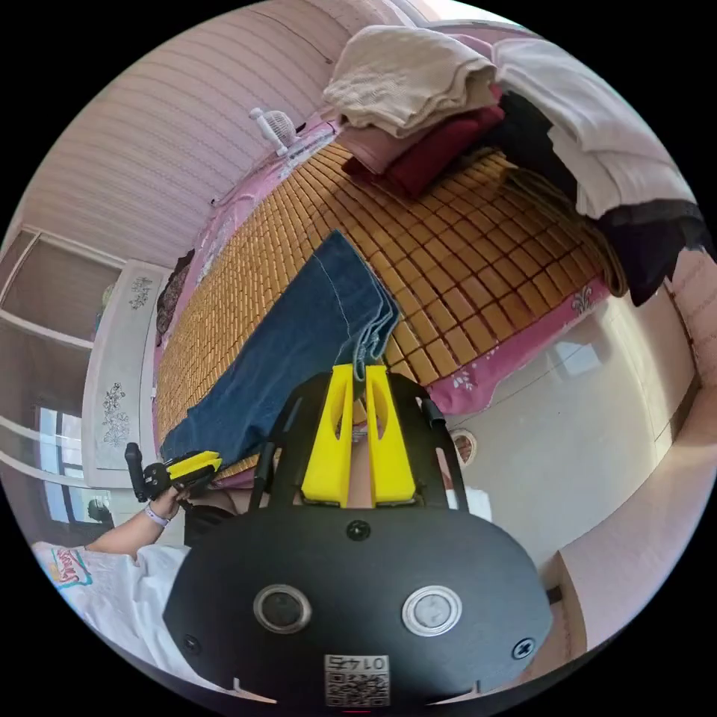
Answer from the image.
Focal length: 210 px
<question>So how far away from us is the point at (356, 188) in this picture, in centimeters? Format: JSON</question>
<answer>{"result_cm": 30.1}</answer>
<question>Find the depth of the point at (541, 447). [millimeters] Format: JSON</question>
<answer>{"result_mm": 448}</answer>
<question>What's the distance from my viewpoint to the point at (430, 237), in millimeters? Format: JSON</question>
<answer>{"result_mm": 217}</answer>
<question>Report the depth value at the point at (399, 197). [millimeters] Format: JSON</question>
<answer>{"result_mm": 249}</answer>
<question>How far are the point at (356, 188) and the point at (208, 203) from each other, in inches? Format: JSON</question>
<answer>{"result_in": 65.4}</answer>
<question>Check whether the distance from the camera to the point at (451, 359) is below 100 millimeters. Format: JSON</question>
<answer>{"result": false}</answer>
